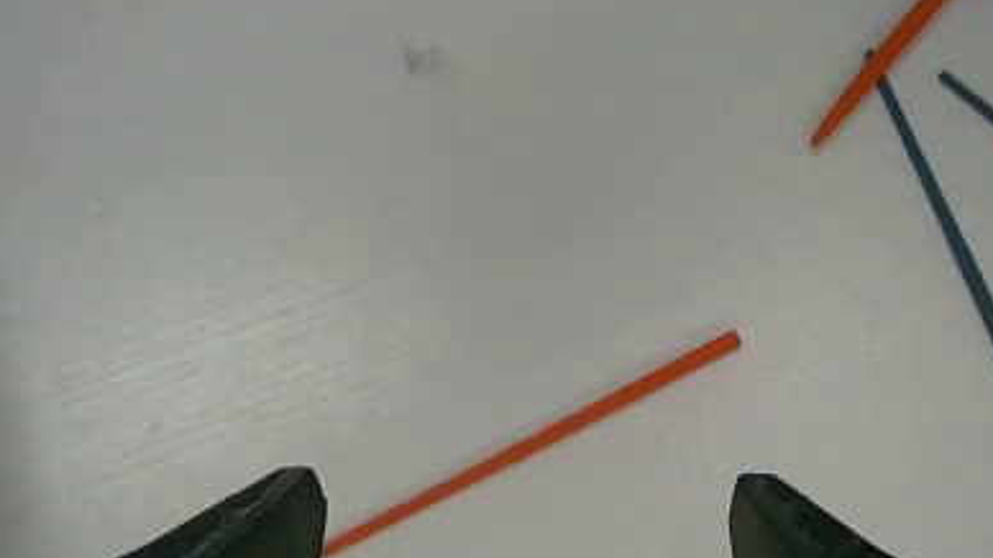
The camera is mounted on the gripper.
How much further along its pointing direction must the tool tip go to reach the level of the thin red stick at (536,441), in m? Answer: 0.132 metres
